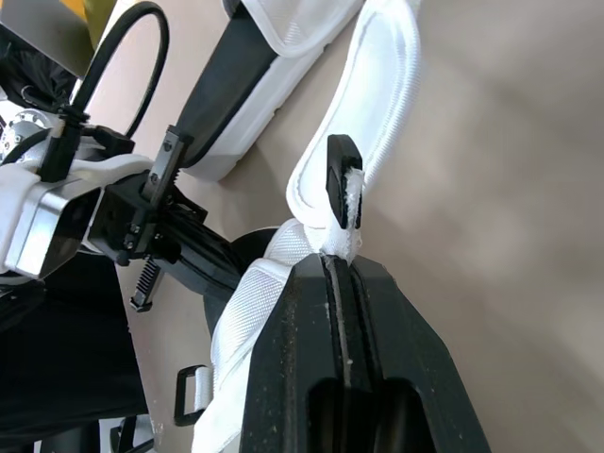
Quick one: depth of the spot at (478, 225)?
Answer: Approximately 13.2 cm.
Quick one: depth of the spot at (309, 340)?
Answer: Approximately 6.2 cm.
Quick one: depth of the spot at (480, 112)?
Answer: Approximately 14.1 cm.
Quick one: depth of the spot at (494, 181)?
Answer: Approximately 13.1 cm.
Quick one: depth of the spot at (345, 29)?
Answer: Approximately 20.6 cm.
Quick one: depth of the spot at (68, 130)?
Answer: Approximately 15.6 cm.
